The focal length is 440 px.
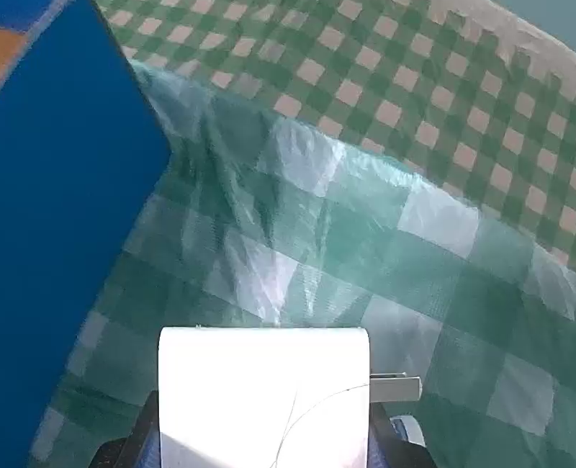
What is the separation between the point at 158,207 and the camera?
191mm

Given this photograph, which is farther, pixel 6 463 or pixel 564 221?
pixel 564 221

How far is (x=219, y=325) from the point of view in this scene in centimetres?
17.9

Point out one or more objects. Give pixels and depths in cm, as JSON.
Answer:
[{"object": "white charger plug", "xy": [262, 418], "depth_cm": 9.9}]

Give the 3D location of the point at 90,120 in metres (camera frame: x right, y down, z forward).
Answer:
(-0.060, -0.037, 0.125)

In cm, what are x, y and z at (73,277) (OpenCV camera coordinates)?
(-8.1, 1.5, 15.4)

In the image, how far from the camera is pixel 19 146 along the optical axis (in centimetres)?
9.7

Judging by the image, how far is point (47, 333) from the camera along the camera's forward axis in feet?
0.486

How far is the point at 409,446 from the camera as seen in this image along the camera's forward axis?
0.090 meters

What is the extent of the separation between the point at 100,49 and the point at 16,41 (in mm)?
45

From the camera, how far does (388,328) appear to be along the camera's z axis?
0.179m

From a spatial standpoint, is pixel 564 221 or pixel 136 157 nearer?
pixel 136 157

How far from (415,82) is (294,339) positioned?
571 millimetres

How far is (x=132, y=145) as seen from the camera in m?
0.159

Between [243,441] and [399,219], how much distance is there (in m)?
0.123

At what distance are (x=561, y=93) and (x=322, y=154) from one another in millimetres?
597

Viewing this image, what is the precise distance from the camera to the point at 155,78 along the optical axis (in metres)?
0.207

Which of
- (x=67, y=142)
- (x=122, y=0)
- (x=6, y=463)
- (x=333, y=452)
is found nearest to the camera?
(x=333, y=452)
